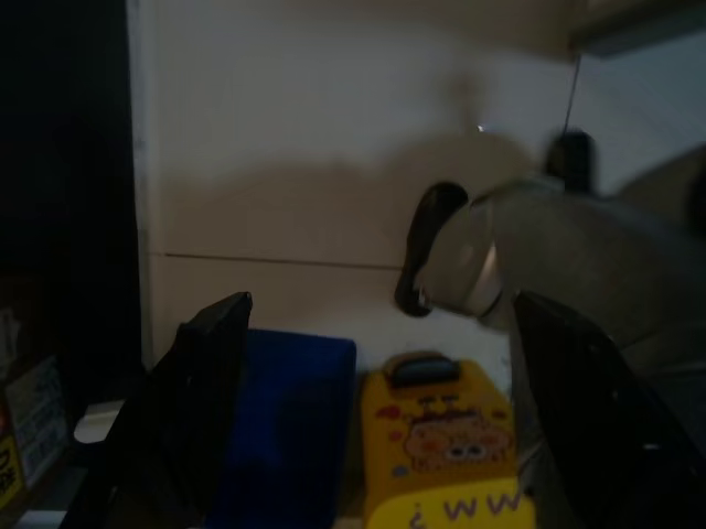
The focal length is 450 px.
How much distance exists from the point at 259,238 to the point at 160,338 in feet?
0.666

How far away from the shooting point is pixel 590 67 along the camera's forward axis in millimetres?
562

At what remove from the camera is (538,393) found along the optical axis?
10.0 cm

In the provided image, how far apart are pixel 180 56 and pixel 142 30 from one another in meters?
0.048

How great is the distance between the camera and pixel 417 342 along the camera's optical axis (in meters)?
0.648

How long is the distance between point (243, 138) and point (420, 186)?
0.234 metres

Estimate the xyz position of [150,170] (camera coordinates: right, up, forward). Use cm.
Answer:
(-26.0, 11.7, 56.3)

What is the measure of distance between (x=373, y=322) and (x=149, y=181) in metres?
0.348

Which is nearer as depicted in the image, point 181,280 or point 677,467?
point 677,467

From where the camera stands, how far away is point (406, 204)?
0.595 metres

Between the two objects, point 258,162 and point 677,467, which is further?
point 258,162

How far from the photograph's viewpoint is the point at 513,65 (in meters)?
0.553

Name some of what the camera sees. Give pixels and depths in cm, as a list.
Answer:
- yellow cartoon pack (447, 451): 47.8 cm

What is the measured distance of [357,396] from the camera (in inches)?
25.21

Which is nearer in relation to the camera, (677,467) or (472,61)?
(677,467)

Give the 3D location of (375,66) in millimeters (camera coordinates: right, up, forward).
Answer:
(22, 238, 543)

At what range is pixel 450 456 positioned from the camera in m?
0.470

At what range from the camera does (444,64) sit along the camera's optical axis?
54.7cm
